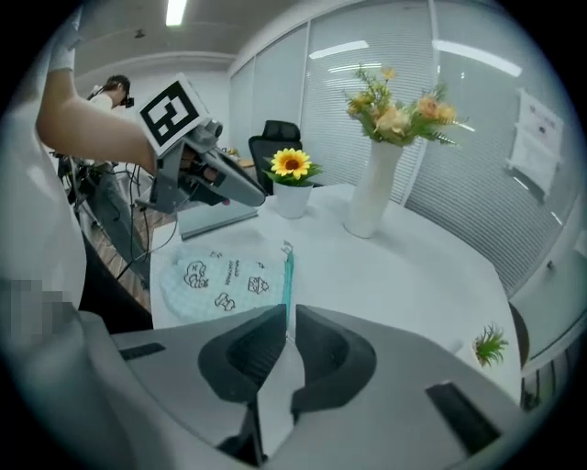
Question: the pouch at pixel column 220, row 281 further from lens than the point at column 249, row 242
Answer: No

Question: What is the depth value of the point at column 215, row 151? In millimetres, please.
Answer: It's 155 mm away.

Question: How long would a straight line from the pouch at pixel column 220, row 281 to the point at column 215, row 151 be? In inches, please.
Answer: Somewhere around 6.7 in.

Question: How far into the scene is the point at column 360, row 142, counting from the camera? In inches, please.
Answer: Its depth is about 32.7 in.

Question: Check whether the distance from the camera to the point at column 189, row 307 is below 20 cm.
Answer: Yes

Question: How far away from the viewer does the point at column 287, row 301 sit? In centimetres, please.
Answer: Close to 18.3 cm.

